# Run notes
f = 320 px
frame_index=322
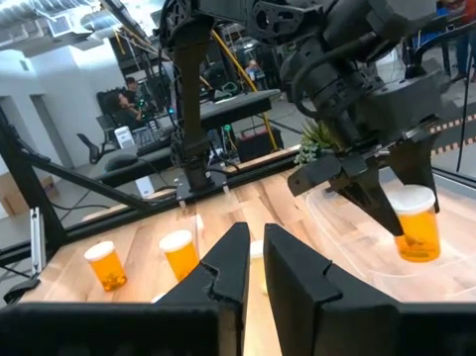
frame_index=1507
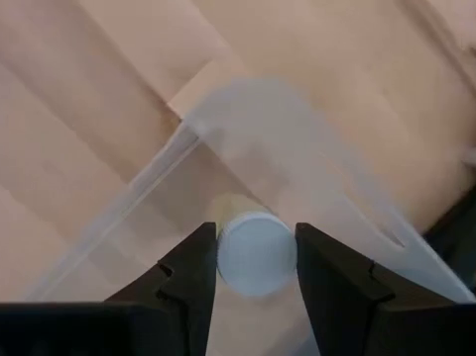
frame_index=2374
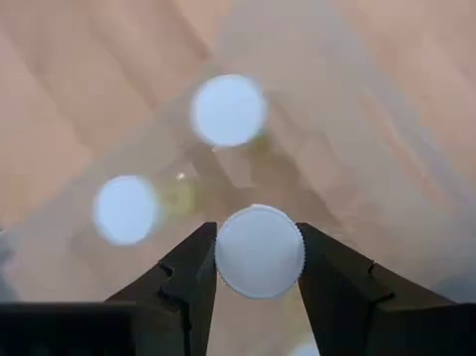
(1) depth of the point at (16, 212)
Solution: About 20.3 cm.
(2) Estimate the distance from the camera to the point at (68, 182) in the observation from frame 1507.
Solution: About 17.0 cm.
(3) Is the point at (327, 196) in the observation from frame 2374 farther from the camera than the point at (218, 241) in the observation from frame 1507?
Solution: Yes.
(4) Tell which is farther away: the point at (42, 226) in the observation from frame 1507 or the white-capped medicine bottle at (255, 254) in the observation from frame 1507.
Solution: The point at (42, 226) in the observation from frame 1507.
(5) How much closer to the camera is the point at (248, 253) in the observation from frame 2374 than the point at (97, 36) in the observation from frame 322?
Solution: 461.3 cm.
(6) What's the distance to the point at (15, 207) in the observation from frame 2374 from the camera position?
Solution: About 20.3 cm.
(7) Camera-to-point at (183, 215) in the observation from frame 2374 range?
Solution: About 18.8 cm.
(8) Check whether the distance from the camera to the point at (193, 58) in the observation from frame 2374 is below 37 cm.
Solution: Yes.
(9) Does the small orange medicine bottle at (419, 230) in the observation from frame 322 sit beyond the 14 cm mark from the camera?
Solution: Yes.
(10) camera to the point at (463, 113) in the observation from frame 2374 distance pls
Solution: About 16.5 cm.
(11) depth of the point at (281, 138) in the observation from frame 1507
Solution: About 18.2 cm.
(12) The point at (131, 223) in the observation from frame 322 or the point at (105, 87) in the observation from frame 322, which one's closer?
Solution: The point at (131, 223) in the observation from frame 322.
